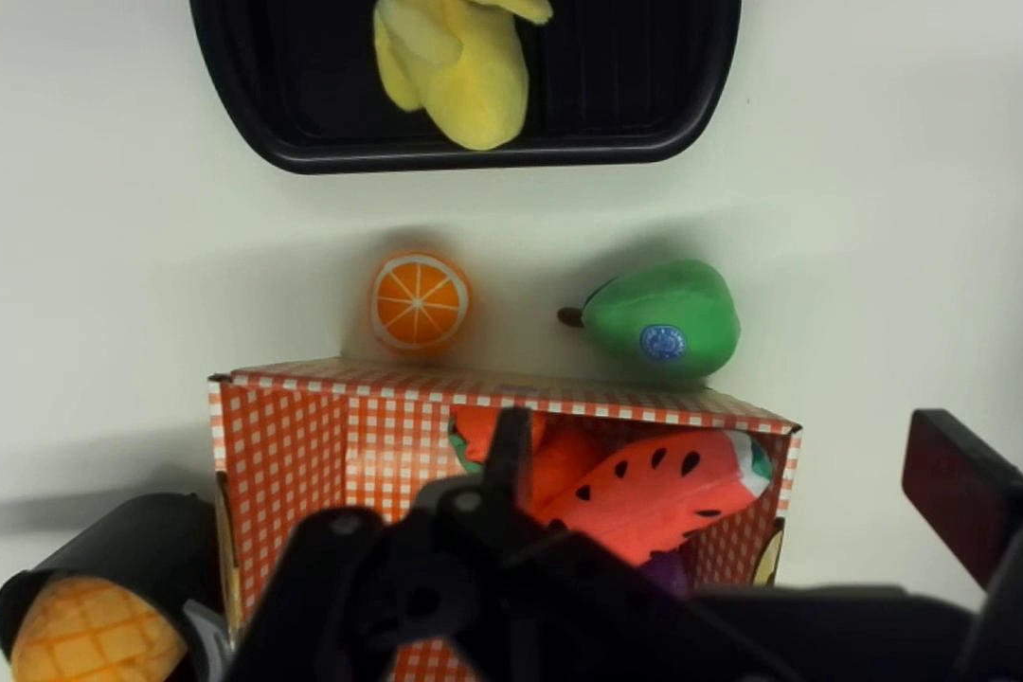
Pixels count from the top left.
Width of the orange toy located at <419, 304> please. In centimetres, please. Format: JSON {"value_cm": 5.1}
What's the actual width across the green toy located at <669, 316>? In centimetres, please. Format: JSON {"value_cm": 7.3}
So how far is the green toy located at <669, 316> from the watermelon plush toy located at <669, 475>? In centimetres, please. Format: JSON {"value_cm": 7.8}
